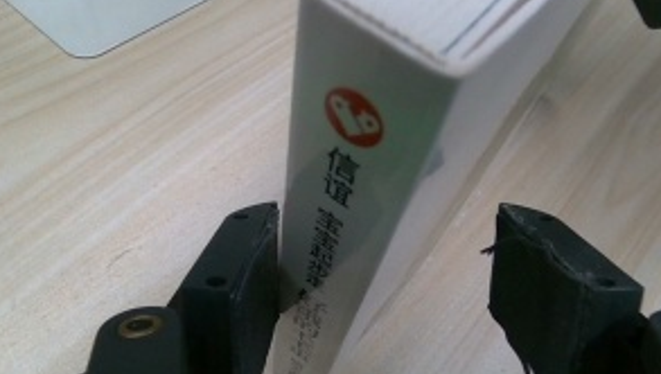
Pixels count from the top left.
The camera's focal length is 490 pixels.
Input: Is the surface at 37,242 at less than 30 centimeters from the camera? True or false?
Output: True.
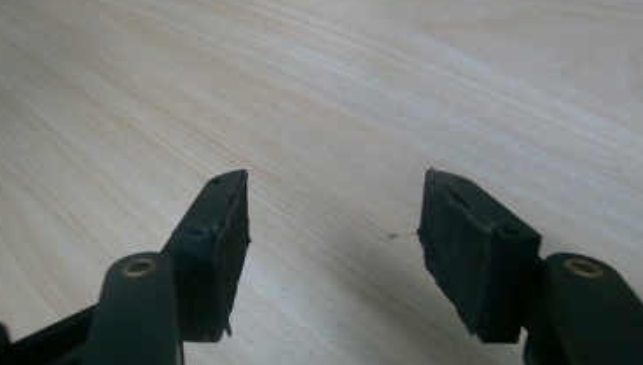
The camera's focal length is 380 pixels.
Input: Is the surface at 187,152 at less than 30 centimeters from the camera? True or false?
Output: True.
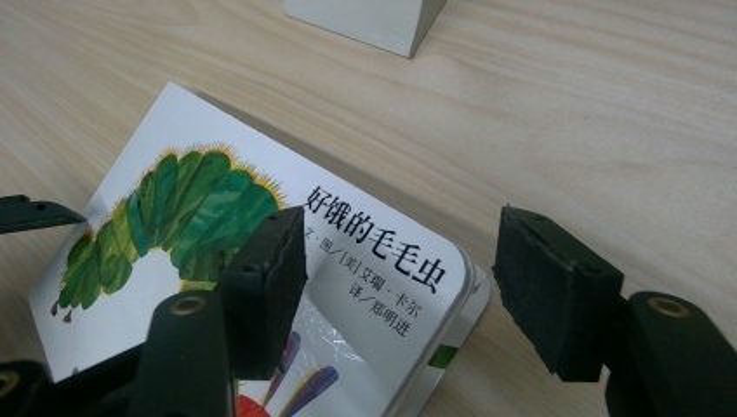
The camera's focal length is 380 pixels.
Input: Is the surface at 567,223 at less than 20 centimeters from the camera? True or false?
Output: True.
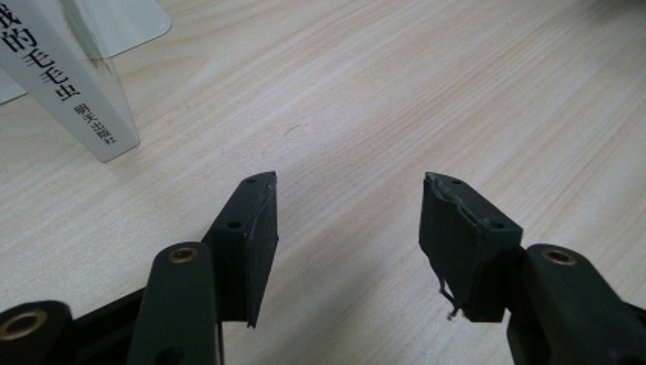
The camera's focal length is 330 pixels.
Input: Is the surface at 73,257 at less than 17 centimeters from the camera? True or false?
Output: True.
